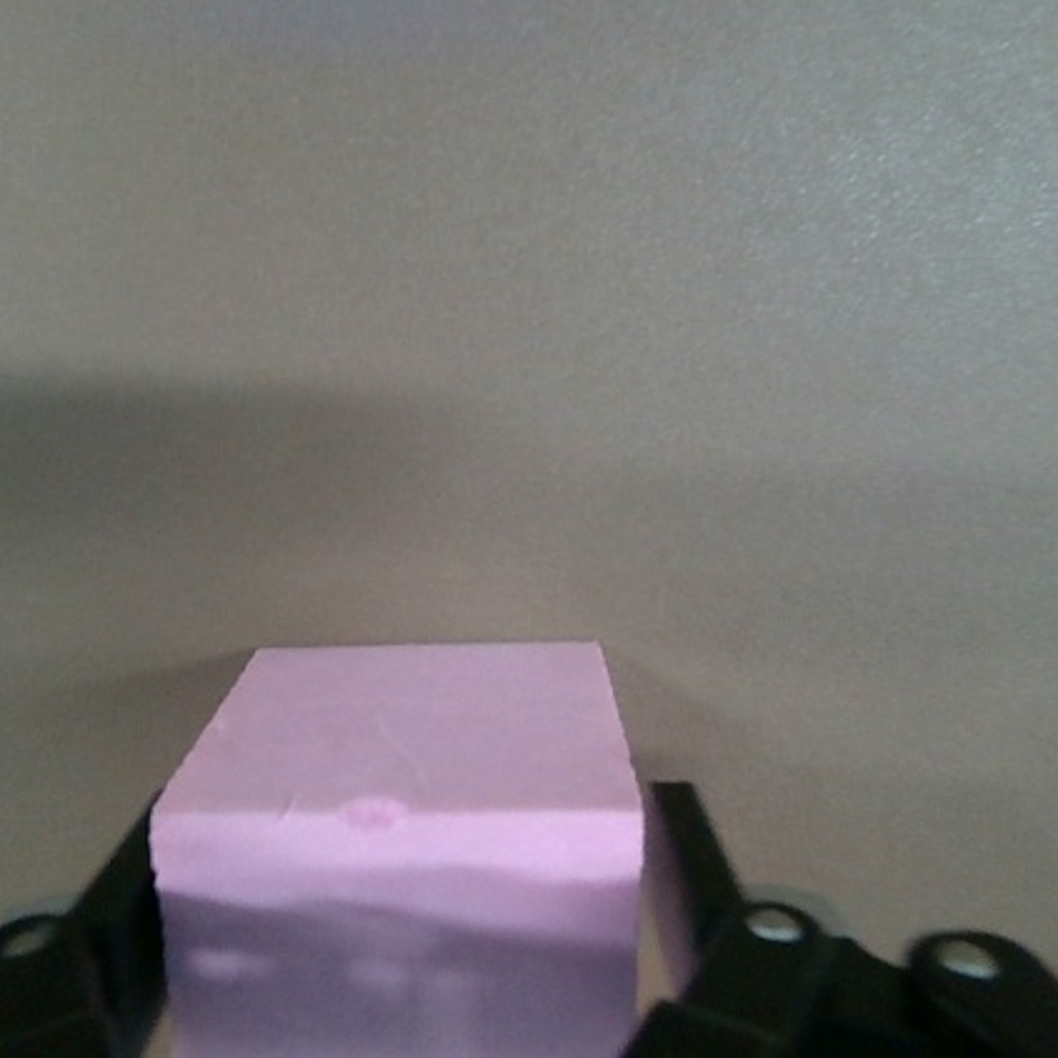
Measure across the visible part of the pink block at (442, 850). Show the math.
Real size ≈ 5.9 cm
Endpoints: (153, 850), (641, 850)
Size in pixels = 641 − 153 = 488 px
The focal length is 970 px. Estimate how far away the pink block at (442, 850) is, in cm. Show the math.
Distance from the camera = focal length × real size / size in pixels = 970 × 5.9 / 488 = 11.7 cm
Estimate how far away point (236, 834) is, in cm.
11.6
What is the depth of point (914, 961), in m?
0.103
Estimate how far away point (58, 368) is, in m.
0.171
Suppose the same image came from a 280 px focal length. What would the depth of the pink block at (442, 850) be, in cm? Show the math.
Distance from the camera = focal length × real size / size in pixels = 280 × 5.9 / 488 = 3.4 cm
